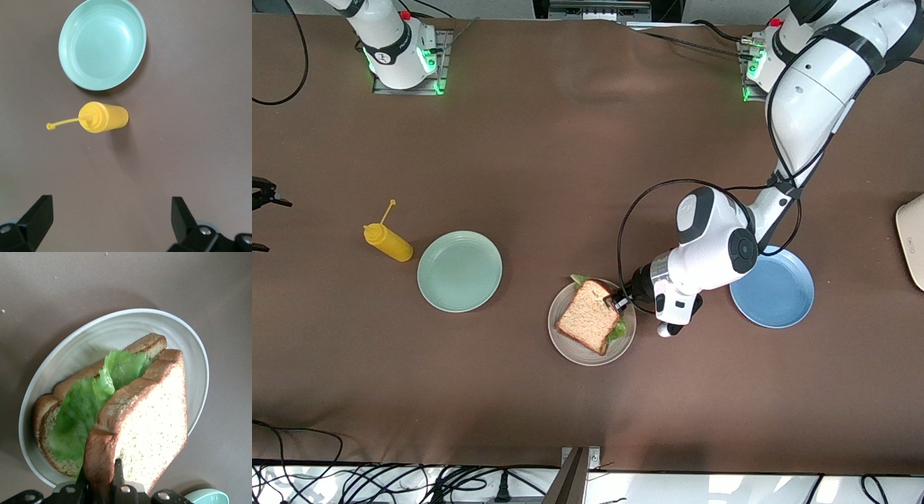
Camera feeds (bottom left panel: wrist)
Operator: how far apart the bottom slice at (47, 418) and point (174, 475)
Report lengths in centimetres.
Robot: The direct distance between the bottom slice at (47, 418) and point (174, 475) works out to 26.1 centimetres.
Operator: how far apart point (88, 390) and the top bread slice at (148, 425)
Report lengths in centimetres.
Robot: The direct distance between point (88, 390) and the top bread slice at (148, 425) works out to 5.2 centimetres.
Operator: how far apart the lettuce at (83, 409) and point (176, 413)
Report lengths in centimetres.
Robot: The direct distance between the lettuce at (83, 409) and point (176, 413) works out to 8.1 centimetres.
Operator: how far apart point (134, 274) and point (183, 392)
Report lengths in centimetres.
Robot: The direct distance between point (134, 274) and point (183, 392) works out to 10.9 centimetres.
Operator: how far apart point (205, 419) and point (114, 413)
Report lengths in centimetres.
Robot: The direct distance between point (205, 419) and point (114, 413) works out to 23.2 centimetres.
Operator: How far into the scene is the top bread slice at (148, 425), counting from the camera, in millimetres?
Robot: Seen from the camera, the top bread slice at (148, 425) lies at a depth of 170 millimetres.
